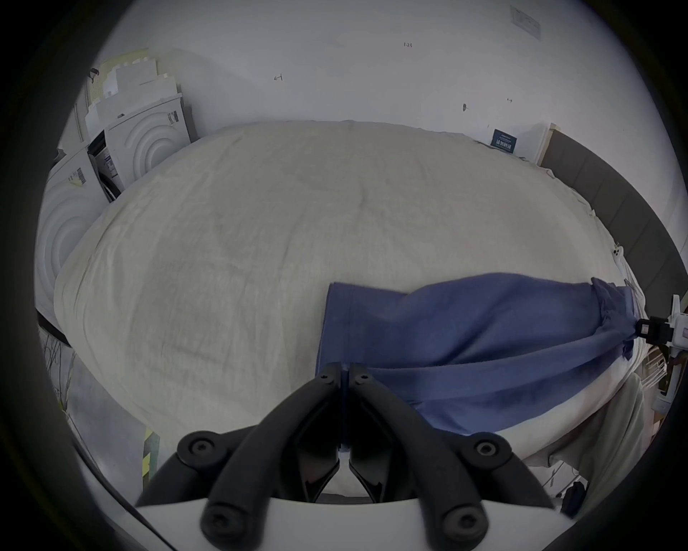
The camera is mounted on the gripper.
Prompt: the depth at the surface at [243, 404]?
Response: 5.0 inches

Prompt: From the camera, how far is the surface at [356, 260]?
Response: 8.6 inches

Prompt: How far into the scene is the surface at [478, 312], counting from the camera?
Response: 6.8 inches

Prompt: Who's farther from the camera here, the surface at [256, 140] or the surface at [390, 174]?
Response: the surface at [256, 140]

